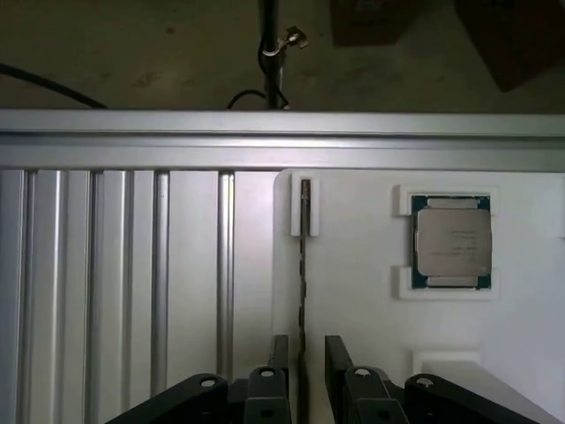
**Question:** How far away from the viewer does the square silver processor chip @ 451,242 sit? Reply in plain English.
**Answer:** Close to 19.3 cm.

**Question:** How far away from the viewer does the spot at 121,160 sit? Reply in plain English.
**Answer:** Close to 21.3 cm.

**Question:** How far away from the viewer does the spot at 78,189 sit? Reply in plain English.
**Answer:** Close to 21.2 cm.

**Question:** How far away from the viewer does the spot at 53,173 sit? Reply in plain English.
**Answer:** Close to 21.2 cm.

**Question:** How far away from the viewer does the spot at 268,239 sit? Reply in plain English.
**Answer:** Close to 21.1 cm.

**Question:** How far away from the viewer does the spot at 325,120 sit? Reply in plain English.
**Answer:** Close to 21.6 cm.

